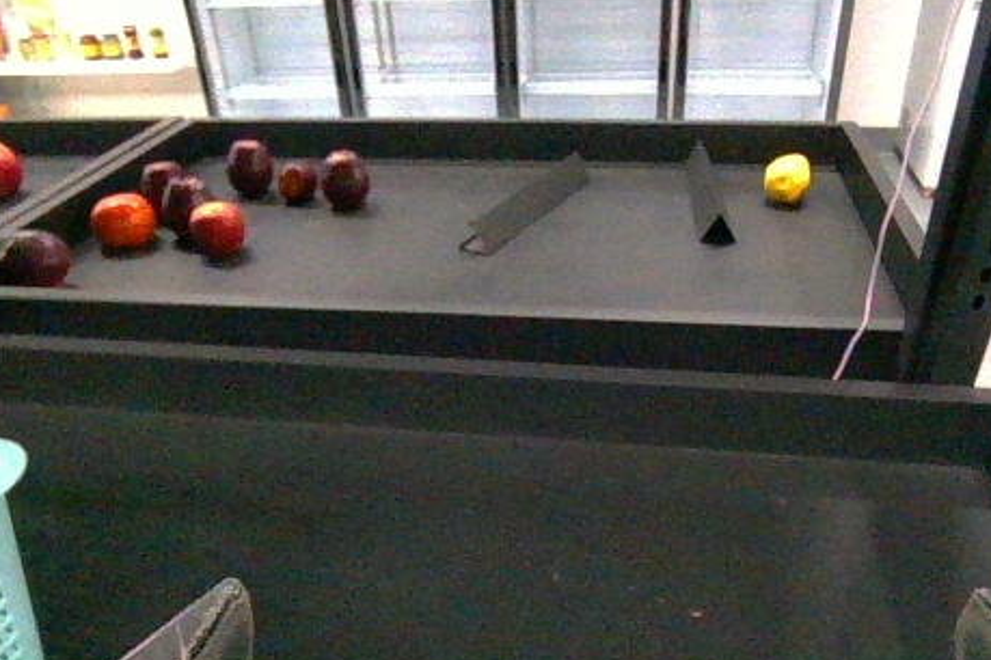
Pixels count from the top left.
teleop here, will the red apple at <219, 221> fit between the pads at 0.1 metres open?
Yes
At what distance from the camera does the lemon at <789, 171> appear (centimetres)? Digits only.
130.4
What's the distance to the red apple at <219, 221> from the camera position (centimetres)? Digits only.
120.6
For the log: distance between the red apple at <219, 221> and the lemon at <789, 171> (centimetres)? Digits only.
84.2
